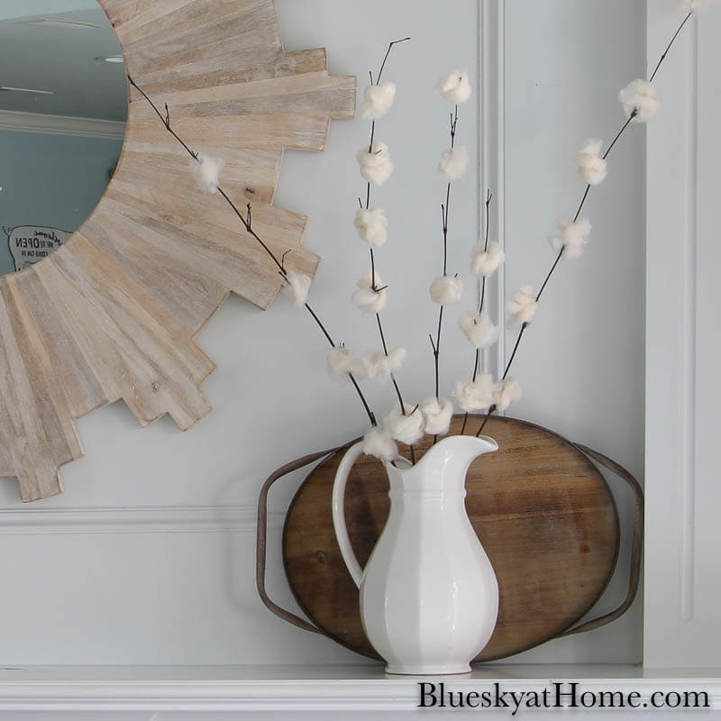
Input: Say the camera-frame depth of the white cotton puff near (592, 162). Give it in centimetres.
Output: 184.7
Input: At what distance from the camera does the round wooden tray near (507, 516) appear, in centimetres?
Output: 199.9
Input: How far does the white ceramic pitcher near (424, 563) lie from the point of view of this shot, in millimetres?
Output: 1818
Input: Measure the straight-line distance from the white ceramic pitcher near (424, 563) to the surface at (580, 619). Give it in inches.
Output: 11.5
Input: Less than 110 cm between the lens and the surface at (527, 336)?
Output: no
